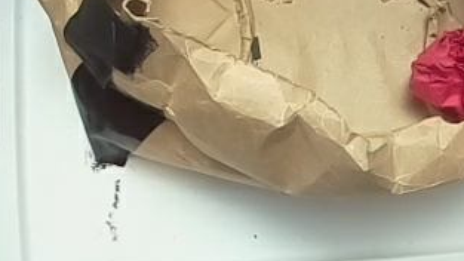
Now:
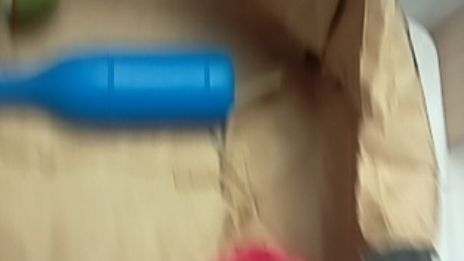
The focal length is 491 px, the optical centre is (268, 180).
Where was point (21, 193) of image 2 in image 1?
[273, 22]
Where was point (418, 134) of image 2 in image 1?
out of view
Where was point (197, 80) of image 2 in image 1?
out of view
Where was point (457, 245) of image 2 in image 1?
out of view
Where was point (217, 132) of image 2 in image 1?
out of view
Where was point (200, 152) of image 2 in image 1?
out of view
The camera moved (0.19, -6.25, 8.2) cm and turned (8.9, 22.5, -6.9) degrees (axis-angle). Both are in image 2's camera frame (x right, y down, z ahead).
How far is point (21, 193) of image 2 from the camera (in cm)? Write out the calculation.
Same point in image 1: (273, 22)
Lens distortion: small
Corrected for the turn = (273, 22) rotated by (-8.9, -22.5, 6.9) degrees = (90, 85)
Parallax in y = 85 − 193 = -108 px
Pixels from centre = 85 − 180 = -95 px
Depth = (focal length × move down − pixels from centre × move ahead) ÷ parallax = (491 × (-6.25) − (-95) × 8.2) ÷ (-108) = (-3068.75 − (-779)) ÷ (-108) = -2289.75 ÷ (-108) = 21.2 cm
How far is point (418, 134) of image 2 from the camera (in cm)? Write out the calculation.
Same point in image 1: out of view, so can't triangulate
Depth by eye ≈ 16.7 cm
